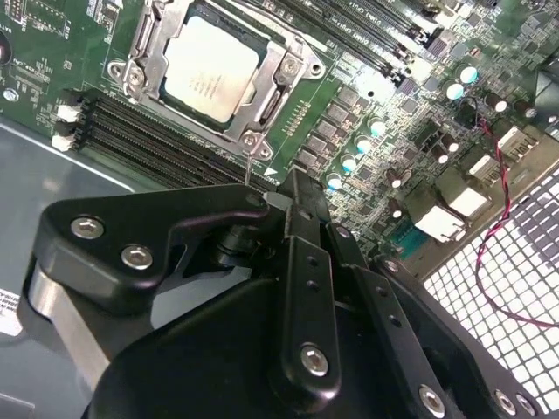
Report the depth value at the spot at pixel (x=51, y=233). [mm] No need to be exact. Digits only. 65
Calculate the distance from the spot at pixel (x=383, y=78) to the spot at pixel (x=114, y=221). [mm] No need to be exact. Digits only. 159
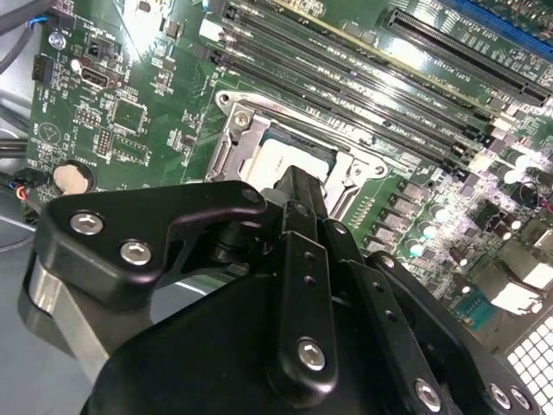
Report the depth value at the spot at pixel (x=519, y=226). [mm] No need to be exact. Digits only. 210
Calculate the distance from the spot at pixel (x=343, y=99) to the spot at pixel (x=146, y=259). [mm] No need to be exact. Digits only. 143
